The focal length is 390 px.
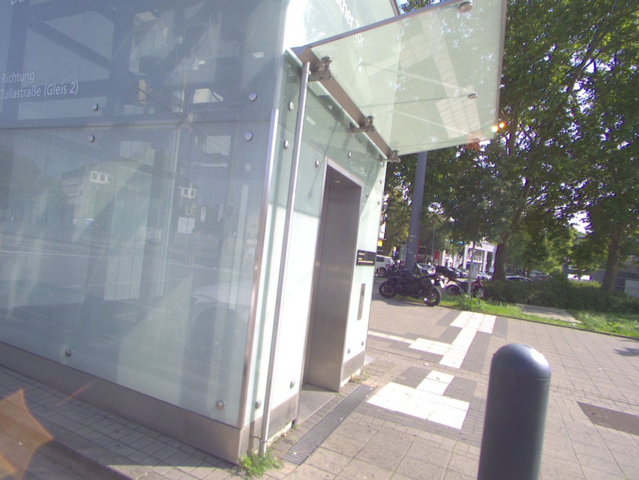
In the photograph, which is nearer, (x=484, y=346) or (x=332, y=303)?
(x=332, y=303)

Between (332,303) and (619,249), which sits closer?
(332,303)

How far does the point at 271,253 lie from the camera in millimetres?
2585

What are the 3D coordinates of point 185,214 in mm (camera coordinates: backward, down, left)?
(-2707, -173, 936)

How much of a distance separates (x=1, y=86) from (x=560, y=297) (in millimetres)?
24399

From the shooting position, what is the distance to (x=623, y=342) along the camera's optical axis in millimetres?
9851

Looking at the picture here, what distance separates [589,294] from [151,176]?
25425 mm

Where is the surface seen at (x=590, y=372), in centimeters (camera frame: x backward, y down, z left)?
(-663, 209, -444)

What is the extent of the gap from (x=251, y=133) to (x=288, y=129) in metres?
0.26

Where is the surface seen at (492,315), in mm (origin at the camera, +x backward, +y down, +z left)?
(-11632, 2118, -4995)

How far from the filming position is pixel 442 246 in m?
68.0

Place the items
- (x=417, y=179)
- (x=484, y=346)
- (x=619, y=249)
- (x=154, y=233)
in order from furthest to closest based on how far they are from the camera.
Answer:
(x=619, y=249)
(x=417, y=179)
(x=484, y=346)
(x=154, y=233)

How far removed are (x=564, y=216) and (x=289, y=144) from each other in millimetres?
31035

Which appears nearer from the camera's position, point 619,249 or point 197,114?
point 197,114

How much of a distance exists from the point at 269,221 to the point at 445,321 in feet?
27.6

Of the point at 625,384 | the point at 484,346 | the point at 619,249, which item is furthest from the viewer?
the point at 619,249

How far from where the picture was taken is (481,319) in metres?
10.8

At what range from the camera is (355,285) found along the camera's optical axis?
166 inches

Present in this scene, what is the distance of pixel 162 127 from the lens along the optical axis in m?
2.81

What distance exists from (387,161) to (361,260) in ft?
3.93

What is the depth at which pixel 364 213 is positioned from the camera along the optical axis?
418 cm

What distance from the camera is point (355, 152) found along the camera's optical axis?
3925 millimetres

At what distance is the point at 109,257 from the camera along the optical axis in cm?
294
